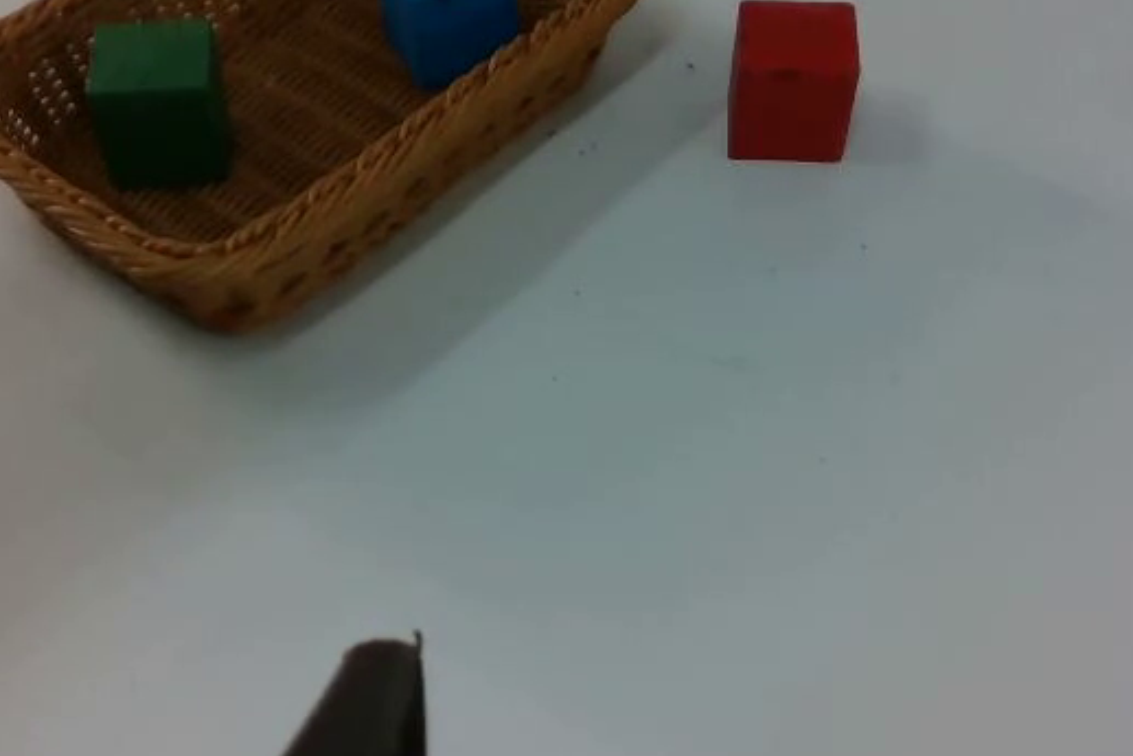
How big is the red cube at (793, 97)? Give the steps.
Actual size ~ 6.7 cm
Edges: (791, 160), (797, 2)
Size in the image = sqrt((797 - 791)**2 + (160 - 2)**2) = 158 px
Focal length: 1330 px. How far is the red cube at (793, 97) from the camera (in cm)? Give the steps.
Depth = focal length * actual size / size in the image = 1330 * 6.7 / 158 = 56.4 cm
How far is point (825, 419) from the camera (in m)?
0.49
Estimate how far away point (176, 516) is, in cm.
47.7
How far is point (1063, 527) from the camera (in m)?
0.46
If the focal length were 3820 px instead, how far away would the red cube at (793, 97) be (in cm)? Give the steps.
Depth = focal length * actual size / size in the image = 3820 * 6.7 / 158 = 162.0 cm
